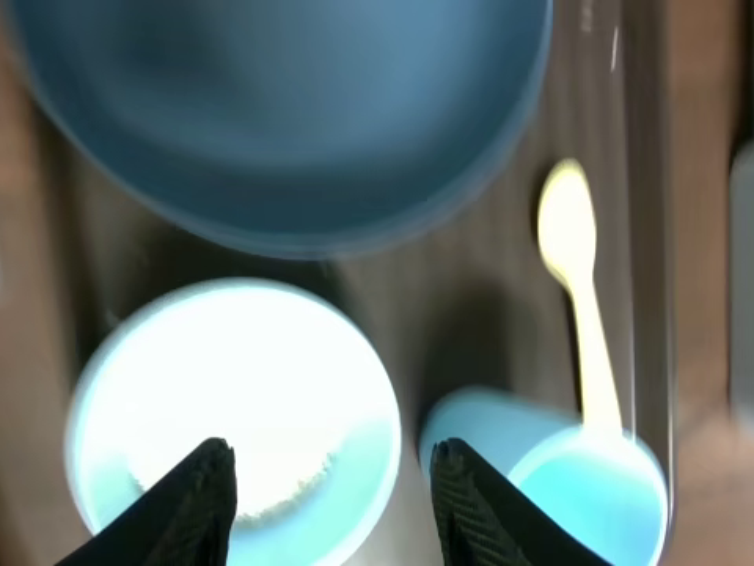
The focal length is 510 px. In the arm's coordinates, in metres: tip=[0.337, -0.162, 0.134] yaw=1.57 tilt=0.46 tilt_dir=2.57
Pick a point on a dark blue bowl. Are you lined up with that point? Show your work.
Dark blue bowl: pixel (303, 123)
Going straight down, the gripper lands at: (250, 340)
Error right in the picture ~ 0.025 m
Error up in the picture ~ 0.097 m
Picture right, in the arm's axes = (cos(yaw), sin(yaw)) = (cos(1.57), sin(1.57)) = (0.001, 1.000)
Picture up, in the arm's axes = (-sin(yaw), cos(yaw)) = (-1.000, 0.001)
Move = error right * picture right + error up * picture up = 0.025 * (0.001, 1.000) + 0.097 * (-1.000, 0.001) = (-0.097, 0.025) m
New position = tip + move = (0.337, -0.162) + (-0.097, 0.025) = (0.240, -0.137) m
Distance to move = sqrt((-0.097)**2 + 0.025**2) = 0.100 m
Lined up (within 0.02 m)? 0.100 >= 0.02, so no
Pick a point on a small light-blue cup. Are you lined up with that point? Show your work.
Small light-blue cup: pixel (586, 472)
Going straight down, the gripper lands at: (250, 340)
Error right in the picture ~ 0.149 m
Error up in the picture ~ -0.061 m
Picture right, in the arm's axes = (cos(yaw), sin(yaw)) = (cos(1.57), sin(1.57)) = (0.001, 1.000)
Picture up, in the arm's axes = (-sin(yaw), cos(yaw)) = (-1.000, 0.001)
Move = error right * picture right + error up * picture up = 0.149 * (0.001, 1.000) + (-0.061) * (-1.000, 0.001) = (0.061, 0.149) m
New position = tip + move = (0.337, -0.162) + (0.061, 0.149) = (0.398, -0.013) m
Distance to move = sqrt(0.061**2 + 0.149**2) = 0.161 m
Lined up (within 0.02 m)? 0.161 >= 0.02, so no
